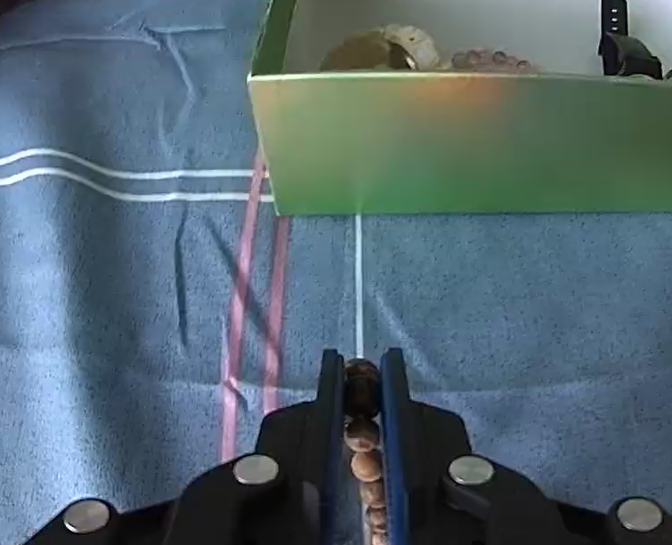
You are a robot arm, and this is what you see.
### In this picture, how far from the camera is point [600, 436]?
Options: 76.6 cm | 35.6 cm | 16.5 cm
16.5 cm

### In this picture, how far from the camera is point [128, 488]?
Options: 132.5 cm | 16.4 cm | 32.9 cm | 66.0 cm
16.4 cm

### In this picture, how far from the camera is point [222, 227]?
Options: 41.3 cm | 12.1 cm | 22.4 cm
22.4 cm

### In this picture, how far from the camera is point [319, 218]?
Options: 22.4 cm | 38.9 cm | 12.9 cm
22.4 cm

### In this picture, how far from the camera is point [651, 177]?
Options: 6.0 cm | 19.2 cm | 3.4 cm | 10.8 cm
19.2 cm

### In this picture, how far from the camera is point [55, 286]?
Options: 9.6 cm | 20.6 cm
20.6 cm

